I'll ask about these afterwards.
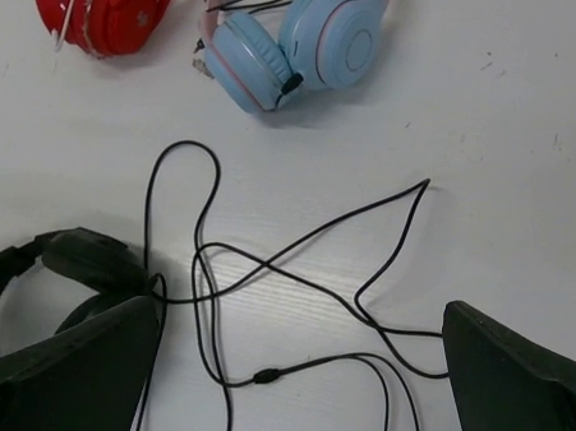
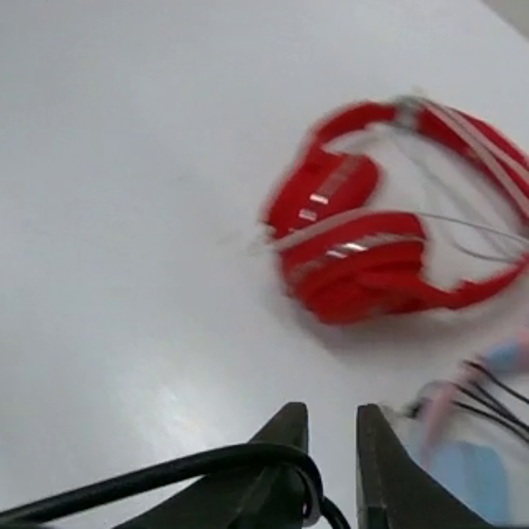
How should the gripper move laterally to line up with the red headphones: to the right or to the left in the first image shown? Left
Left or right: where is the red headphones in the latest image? Right
